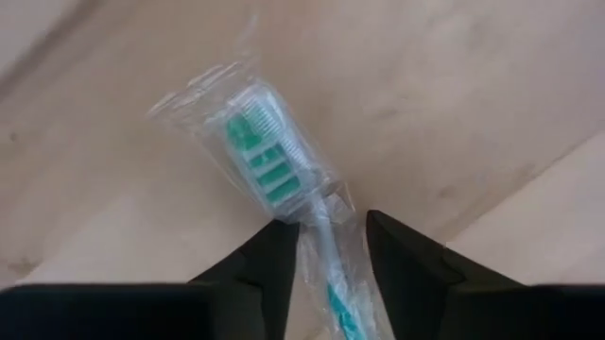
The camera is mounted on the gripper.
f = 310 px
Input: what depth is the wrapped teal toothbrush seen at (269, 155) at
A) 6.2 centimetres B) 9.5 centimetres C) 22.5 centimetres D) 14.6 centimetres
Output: B) 9.5 centimetres
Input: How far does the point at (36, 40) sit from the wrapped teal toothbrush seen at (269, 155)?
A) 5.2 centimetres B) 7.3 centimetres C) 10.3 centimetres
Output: B) 7.3 centimetres
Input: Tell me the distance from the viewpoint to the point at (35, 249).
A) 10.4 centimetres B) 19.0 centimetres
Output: A) 10.4 centimetres
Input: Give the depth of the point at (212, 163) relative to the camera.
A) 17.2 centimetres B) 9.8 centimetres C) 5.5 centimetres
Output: B) 9.8 centimetres
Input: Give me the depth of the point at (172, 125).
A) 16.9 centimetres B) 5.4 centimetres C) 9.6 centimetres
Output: C) 9.6 centimetres
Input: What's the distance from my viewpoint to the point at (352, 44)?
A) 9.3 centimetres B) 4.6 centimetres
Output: A) 9.3 centimetres
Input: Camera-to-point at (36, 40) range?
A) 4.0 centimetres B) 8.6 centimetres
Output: B) 8.6 centimetres
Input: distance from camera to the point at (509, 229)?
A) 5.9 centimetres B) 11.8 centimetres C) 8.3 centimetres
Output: B) 11.8 centimetres
